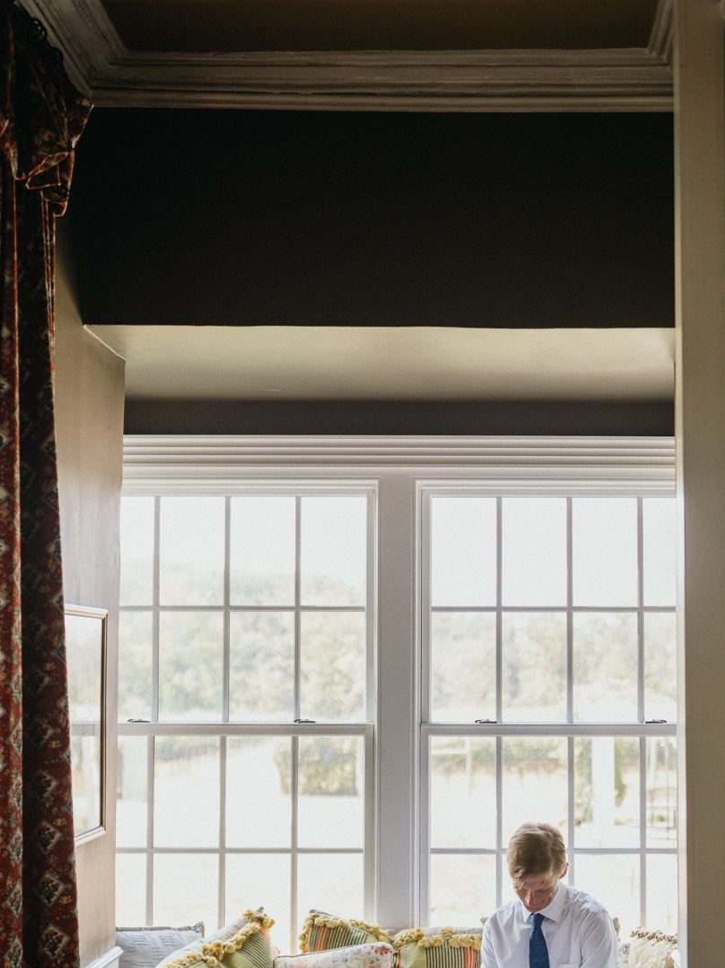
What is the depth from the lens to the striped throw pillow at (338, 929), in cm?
365.8
